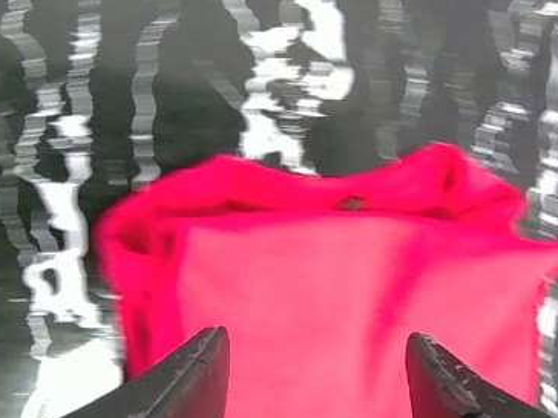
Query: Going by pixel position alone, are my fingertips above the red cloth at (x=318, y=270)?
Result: no
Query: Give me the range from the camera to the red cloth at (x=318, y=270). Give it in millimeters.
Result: 281mm
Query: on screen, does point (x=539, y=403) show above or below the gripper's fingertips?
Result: below
